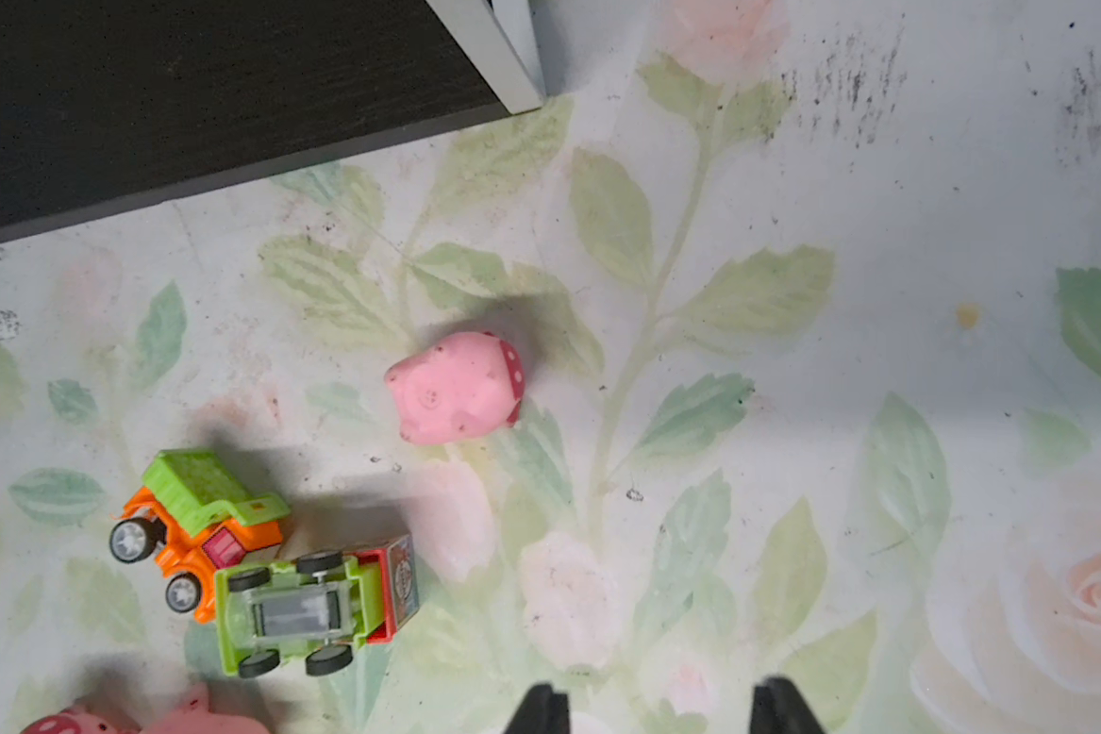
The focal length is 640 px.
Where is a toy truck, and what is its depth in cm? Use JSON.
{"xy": [191, 522], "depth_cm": 20.2}
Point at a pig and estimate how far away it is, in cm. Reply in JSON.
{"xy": [456, 388], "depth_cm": 19.6}
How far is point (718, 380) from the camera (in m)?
0.22
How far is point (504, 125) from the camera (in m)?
0.23
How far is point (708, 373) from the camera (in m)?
0.22
